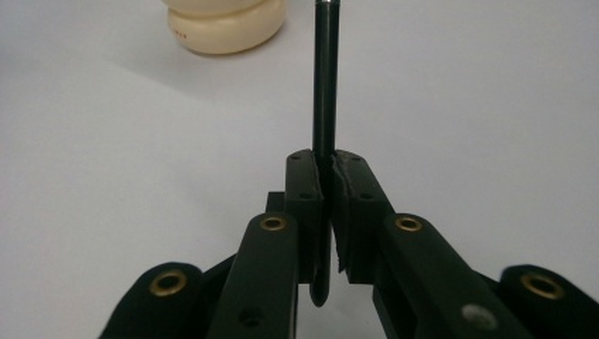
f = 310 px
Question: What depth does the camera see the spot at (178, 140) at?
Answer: 19.8 centimetres.

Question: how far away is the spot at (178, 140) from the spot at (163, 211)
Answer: 5.3 centimetres.

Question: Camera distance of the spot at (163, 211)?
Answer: 16.6 centimetres.

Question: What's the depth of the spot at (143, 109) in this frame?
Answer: 22.1 centimetres.

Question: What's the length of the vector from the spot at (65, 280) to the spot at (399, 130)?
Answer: 19.4 centimetres.

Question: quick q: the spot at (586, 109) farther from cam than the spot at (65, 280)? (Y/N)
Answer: Y.

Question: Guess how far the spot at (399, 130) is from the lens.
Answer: 18.8 centimetres.

